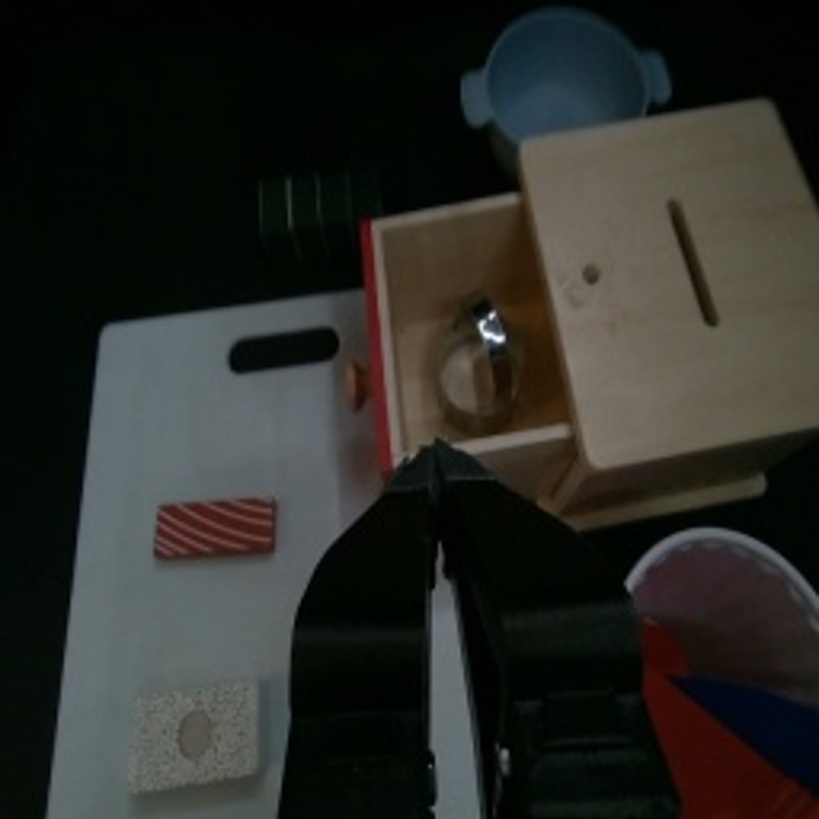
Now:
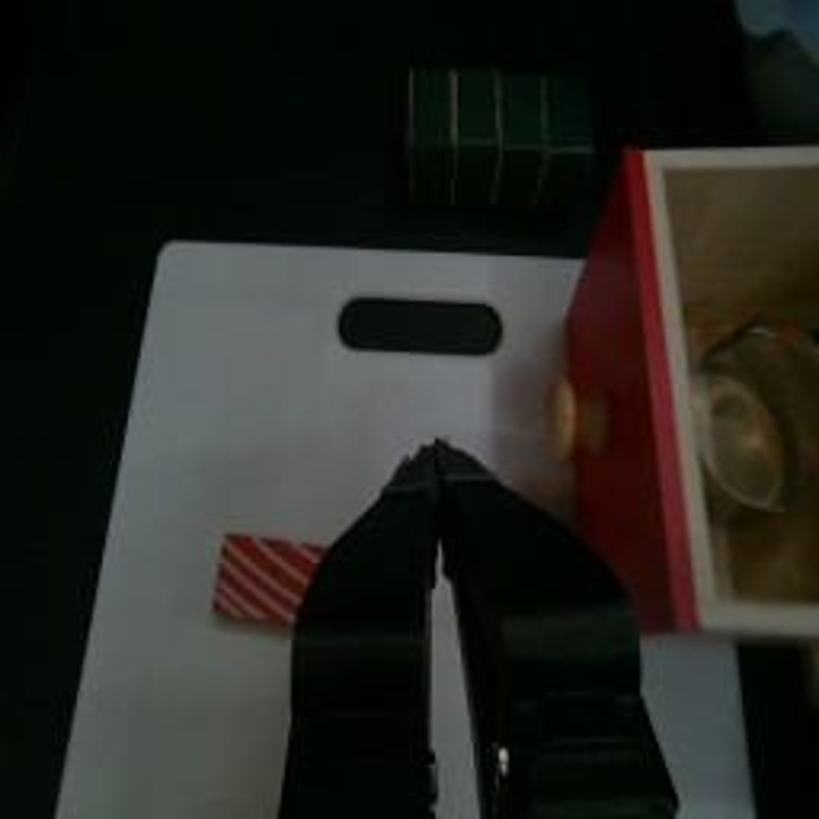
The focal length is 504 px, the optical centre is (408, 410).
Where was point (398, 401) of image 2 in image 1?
[272, 405]
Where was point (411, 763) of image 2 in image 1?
on the gripper
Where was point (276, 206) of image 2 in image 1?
[179, 282]
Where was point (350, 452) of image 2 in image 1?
[241, 447]
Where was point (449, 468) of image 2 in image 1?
on the gripper
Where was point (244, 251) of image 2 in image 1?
[159, 320]
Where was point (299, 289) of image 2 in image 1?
[199, 340]
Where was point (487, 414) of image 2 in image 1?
[332, 402]
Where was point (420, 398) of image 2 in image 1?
[287, 400]
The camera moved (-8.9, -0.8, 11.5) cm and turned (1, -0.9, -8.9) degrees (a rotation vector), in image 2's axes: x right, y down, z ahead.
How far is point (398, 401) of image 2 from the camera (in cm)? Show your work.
Match in image 1: (272, 405)
Lens distortion: small
With the camera's turn undone = (272, 405) rotated by (-1, 0.9, 8.9) degrees = (282, 393)
Parallax in x = 282 − 398 = -116 px
Pixels from centre = 282 − 408 = -126 px
Depth = (focal length × move right − pixels from centre × move ahead) ÷ parallax = (504 × (-8.9) − (-126) × 11.5) ÷ (-116) = (-4485.6 − (-1449)) ÷ (-116) = -3036.6 ÷ (-116) = 26.2 cm
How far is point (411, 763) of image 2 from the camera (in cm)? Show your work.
Match in image 1: it moves with the camera, so can't triangulate
Depth ≈ 6.8 cm
